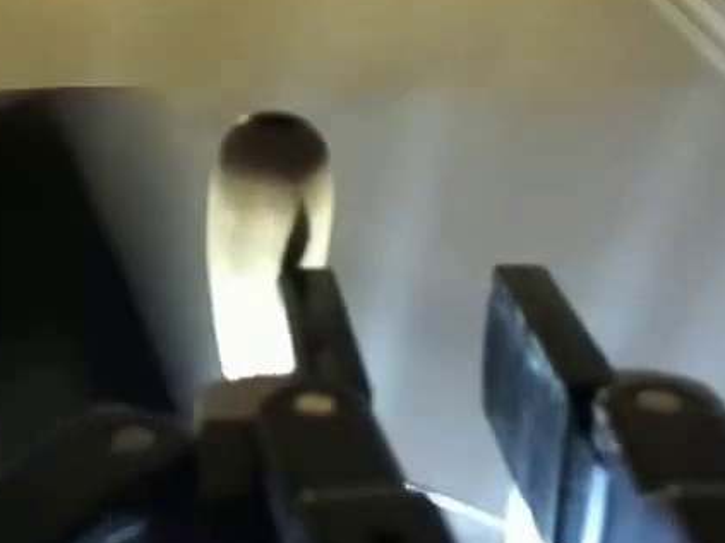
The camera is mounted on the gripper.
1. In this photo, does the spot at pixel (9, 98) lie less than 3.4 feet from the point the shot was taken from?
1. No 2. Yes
1
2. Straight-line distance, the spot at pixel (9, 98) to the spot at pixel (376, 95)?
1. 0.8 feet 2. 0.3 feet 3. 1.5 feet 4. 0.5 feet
3
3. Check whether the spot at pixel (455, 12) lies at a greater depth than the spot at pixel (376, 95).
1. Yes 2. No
1
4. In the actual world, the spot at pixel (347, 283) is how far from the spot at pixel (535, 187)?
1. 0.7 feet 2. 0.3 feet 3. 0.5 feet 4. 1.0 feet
4
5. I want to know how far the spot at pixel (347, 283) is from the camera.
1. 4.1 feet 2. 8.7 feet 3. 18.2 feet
1
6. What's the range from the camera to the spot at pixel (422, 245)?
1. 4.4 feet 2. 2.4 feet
1
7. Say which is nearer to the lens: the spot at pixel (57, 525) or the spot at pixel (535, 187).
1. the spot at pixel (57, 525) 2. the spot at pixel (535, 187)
1
